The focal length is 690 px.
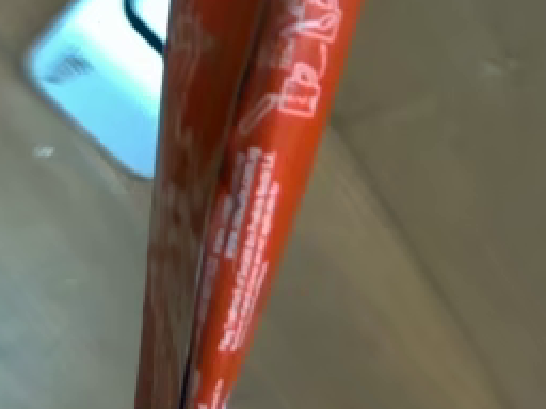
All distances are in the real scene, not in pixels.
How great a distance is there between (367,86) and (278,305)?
144 mm

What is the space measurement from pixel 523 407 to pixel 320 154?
0.770ft

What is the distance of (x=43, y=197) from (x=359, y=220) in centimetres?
20.8

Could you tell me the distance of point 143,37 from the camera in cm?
29.5

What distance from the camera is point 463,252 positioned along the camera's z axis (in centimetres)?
45.7

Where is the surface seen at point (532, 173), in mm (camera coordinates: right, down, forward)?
(140, -17, 396)

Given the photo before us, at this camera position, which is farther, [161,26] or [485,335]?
[485,335]

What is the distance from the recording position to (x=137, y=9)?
0.29 meters

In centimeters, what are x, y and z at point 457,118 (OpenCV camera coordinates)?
(10.3, -4.9, 40.4)

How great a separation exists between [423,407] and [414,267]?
90 millimetres

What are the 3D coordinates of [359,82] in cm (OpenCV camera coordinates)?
(5.1, -7.5, 43.1)

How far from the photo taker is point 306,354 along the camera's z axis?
0.40 m

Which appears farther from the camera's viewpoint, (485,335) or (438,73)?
(485,335)

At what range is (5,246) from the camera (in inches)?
12.00

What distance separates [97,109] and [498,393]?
34.7 cm

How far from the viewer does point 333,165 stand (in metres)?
0.44

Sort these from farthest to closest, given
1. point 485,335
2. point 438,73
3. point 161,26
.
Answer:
point 485,335
point 438,73
point 161,26

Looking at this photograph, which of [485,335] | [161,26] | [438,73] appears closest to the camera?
[161,26]

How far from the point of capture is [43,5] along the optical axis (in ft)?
1.11

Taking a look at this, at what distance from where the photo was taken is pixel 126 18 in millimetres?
292

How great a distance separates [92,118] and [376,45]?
0.17 metres

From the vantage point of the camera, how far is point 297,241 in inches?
16.28
